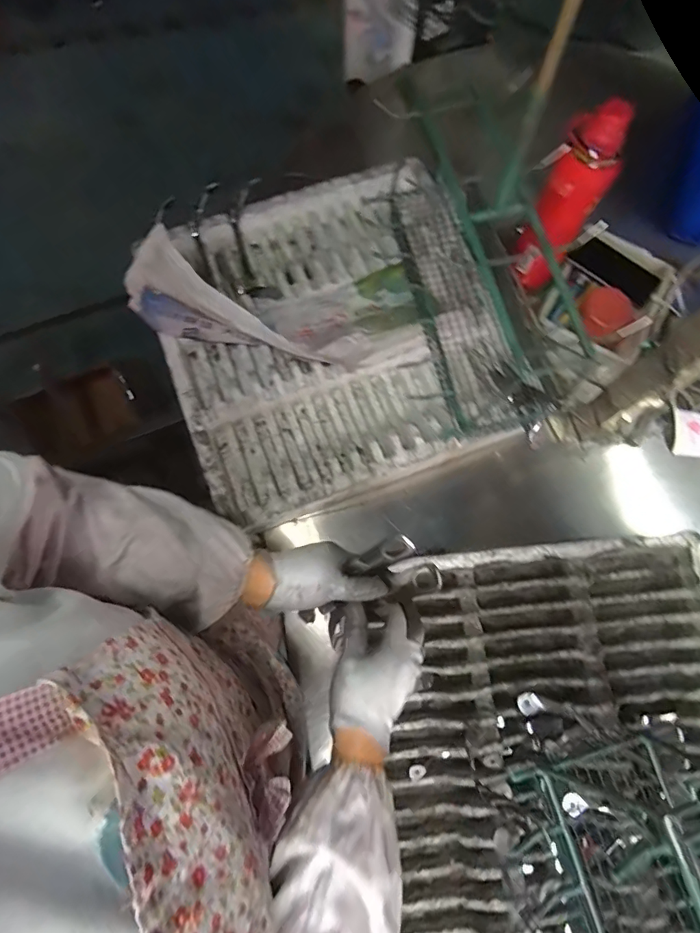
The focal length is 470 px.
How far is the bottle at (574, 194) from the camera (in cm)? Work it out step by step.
Edge pixels: (627, 100), (514, 271)
Actual span ≈ 32.4 cm
Span in pixels = √((627 - 514)² + (271 - 100)²) = 205 px
Depth = focal length · actual span / span in pixels = 470 · 32.4 / 205 = 74.3 cm
